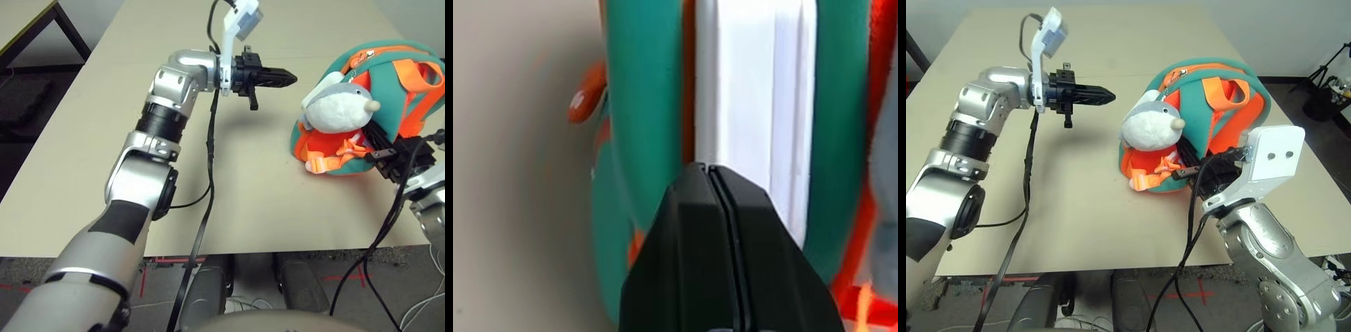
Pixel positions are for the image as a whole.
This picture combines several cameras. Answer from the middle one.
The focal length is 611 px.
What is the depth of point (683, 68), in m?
0.17
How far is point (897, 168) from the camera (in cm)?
15.3
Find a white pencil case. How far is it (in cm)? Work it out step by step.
Pixel: (753, 74)
Edges: (695, 102), (812, 105)
Apparent span = √((812 - 695)² + (105 - 102)²) = 117 px
Actual span ≈ 3.1 cm
Distance = focal length · actual span / apparent span = 611 · 3.1 / 117 = 16.2 cm
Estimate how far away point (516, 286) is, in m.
0.30
